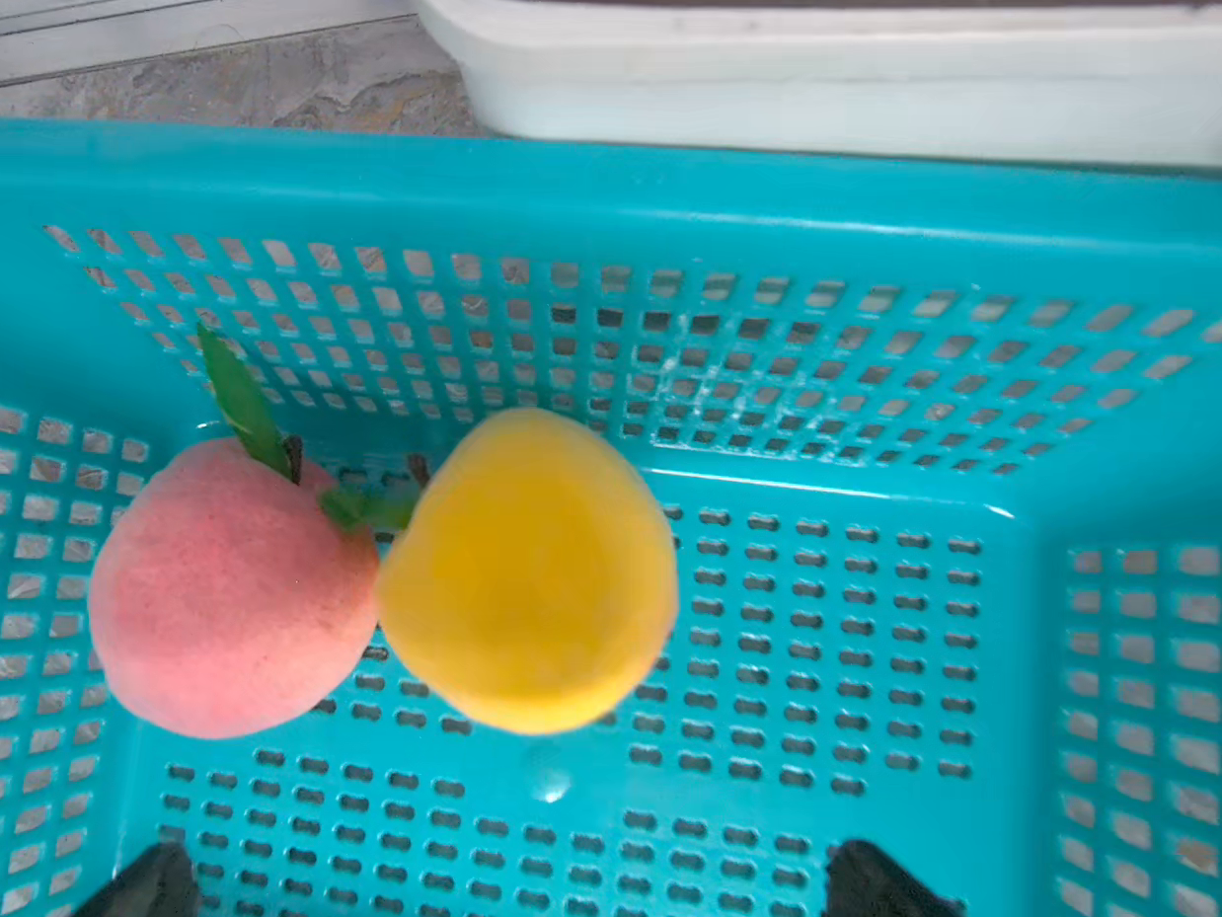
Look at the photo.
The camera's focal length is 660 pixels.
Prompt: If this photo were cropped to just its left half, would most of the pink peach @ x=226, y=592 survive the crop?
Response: yes

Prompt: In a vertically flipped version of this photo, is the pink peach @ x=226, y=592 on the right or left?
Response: left

